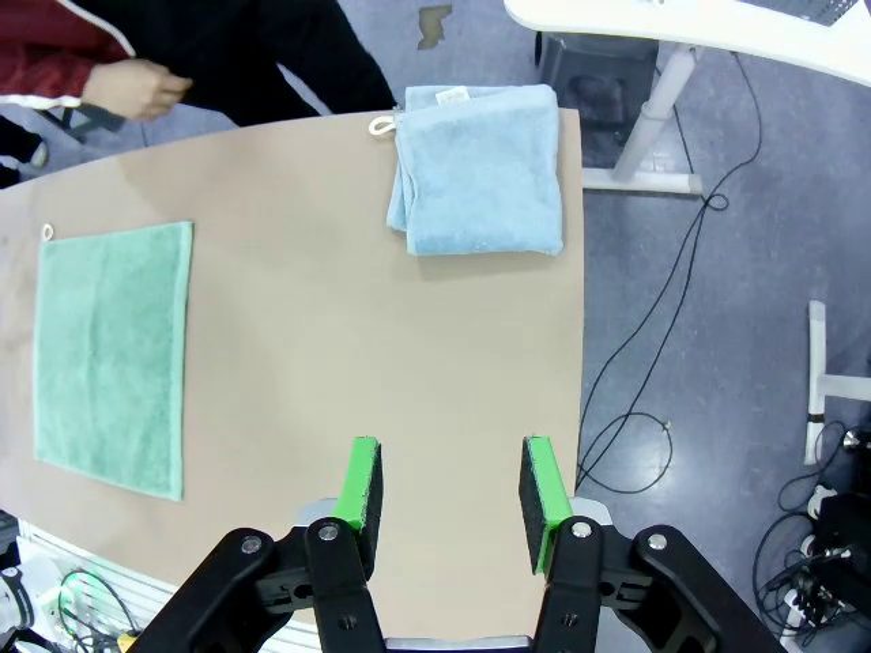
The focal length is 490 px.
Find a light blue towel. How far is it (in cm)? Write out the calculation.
Pixel: (479, 172)
Edges: (396, 170), (557, 170)
Span in the image = 557 - 396 = 161 px
Actual span ≈ 16.6 cm
Depth = focal length * actual span / span in the image = 490 * 16.6 / 161 = 50.5 cm
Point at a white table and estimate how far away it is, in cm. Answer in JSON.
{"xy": [707, 21], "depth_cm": 46.4}
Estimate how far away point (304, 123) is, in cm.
53.3
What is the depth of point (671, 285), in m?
1.295
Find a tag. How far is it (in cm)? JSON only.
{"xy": [455, 94], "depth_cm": 48.3}
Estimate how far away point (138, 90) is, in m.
0.477
